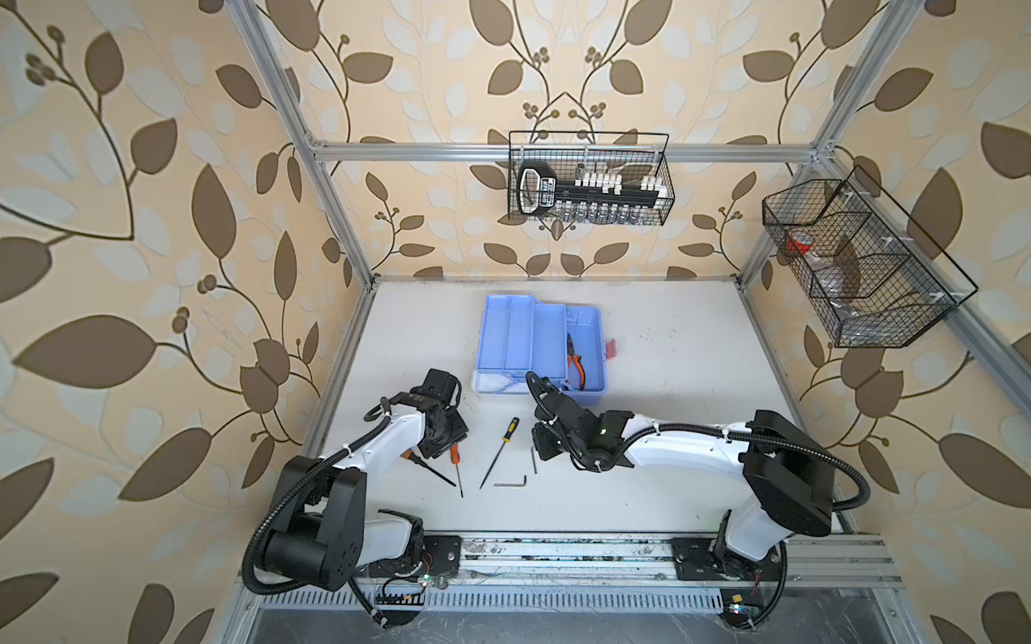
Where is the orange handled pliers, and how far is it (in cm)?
(572, 358), 103.2 cm
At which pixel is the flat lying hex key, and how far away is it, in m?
(523, 484), 0.842 m
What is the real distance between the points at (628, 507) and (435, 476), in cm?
41.4
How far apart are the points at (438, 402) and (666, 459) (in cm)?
37.3
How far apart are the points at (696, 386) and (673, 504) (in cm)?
30.0
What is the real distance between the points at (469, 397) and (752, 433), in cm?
65.1
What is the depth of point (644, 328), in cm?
111.6
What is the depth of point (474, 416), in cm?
96.2
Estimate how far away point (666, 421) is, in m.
0.569
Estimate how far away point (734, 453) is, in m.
0.471
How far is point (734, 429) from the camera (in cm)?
49.3
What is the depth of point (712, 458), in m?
0.490
